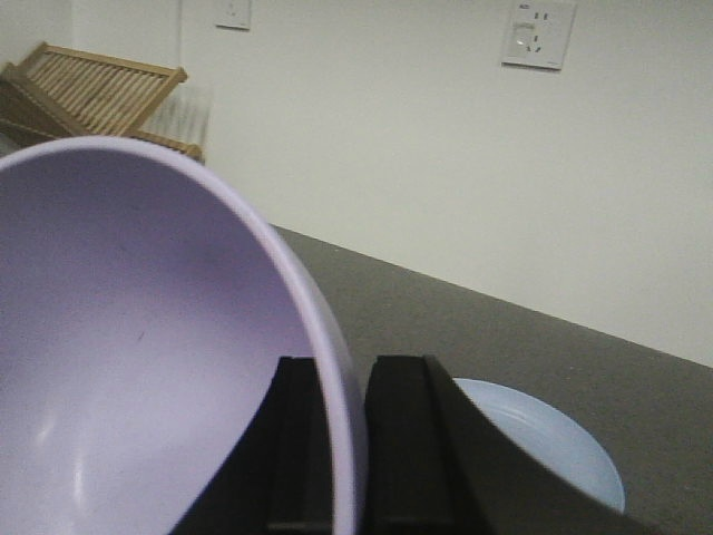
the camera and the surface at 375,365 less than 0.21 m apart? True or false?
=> true
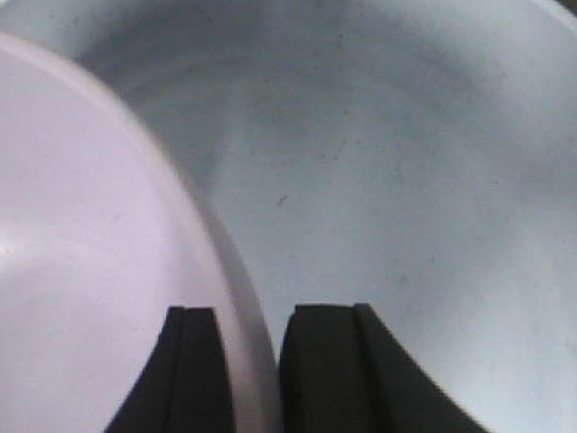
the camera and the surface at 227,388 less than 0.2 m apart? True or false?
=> true
